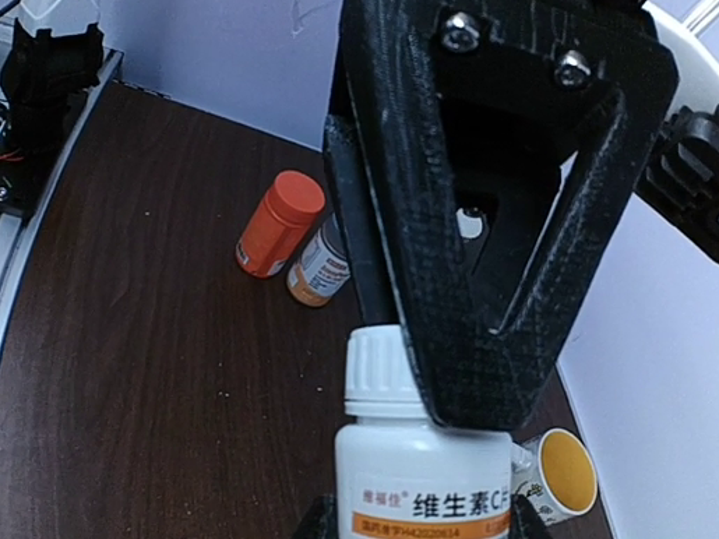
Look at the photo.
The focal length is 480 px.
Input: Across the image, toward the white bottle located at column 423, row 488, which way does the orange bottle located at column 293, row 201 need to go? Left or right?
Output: right
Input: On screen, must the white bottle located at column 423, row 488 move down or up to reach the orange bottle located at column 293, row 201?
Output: up
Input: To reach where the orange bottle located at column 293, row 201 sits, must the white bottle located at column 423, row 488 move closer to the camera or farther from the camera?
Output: farther
